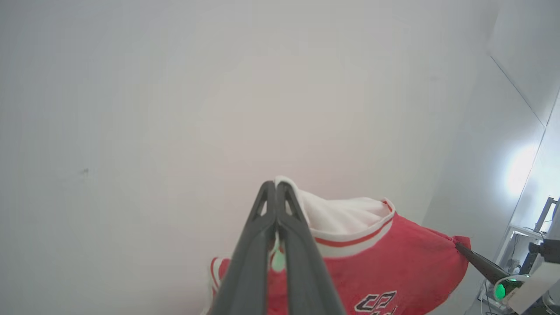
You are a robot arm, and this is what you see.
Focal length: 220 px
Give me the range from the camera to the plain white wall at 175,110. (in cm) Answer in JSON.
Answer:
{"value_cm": 29}
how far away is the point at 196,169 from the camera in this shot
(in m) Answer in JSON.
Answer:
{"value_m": 0.31}
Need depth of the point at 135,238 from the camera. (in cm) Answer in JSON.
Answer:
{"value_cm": 29}
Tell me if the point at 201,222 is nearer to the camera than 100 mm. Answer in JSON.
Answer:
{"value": false}
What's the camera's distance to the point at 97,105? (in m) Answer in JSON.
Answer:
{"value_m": 0.26}
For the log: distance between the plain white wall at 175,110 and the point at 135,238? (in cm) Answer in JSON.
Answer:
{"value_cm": 19}
